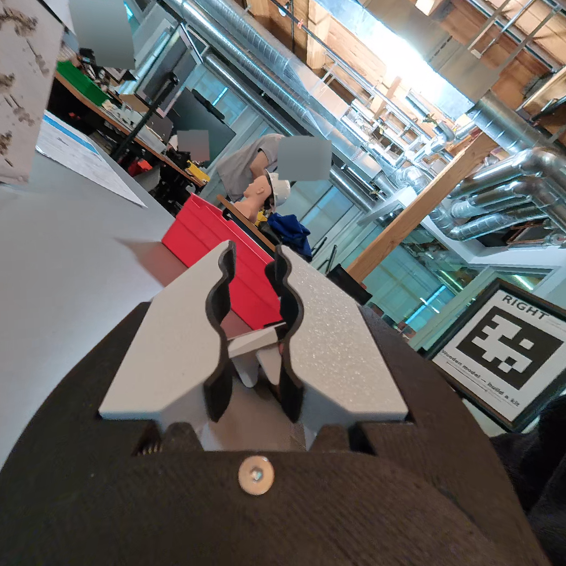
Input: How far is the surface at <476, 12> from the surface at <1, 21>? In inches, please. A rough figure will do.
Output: I'd say 148 inches.
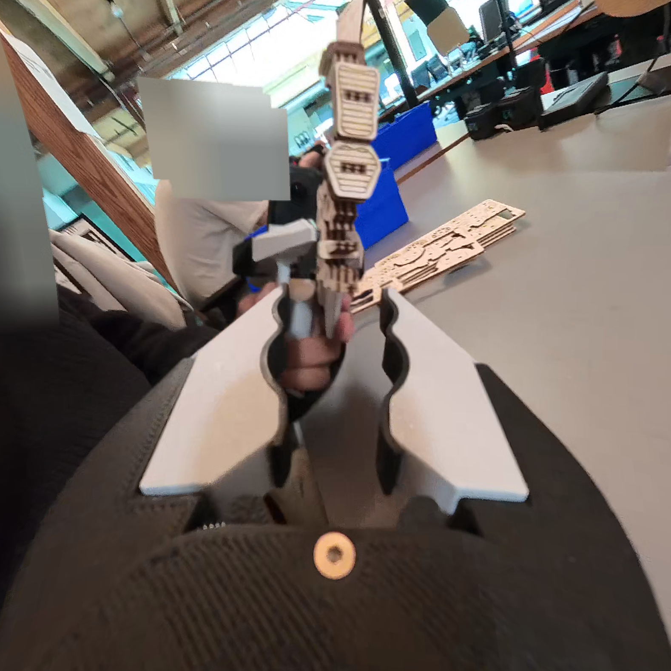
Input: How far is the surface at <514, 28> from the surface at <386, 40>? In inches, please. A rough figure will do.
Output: I'd say 63 inches.
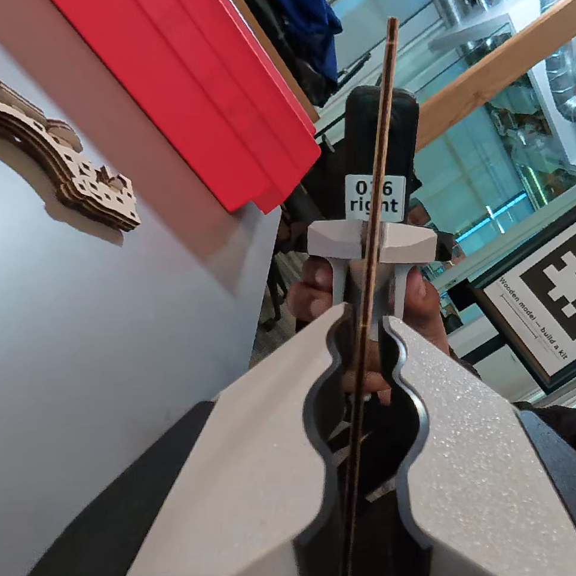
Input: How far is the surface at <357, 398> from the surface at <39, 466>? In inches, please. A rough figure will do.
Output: I'd say 4 inches.
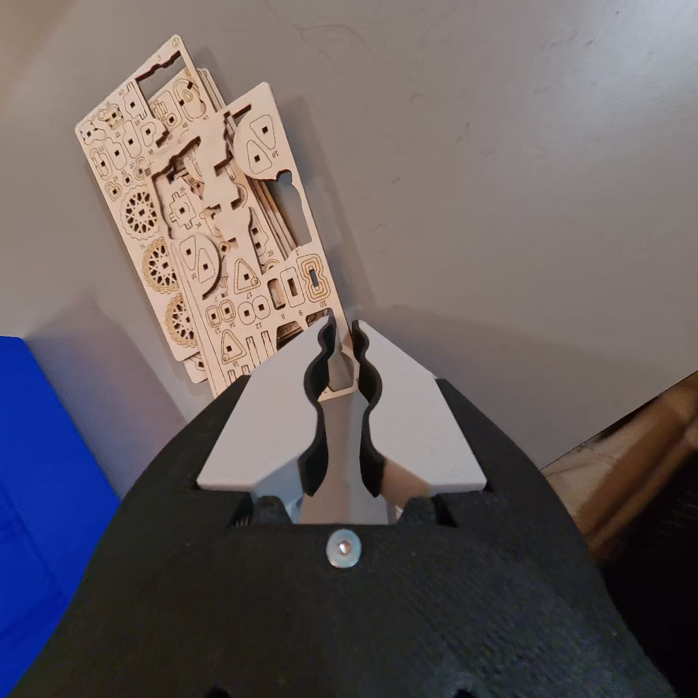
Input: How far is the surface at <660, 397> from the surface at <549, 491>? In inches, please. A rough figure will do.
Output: I'd say 9 inches.
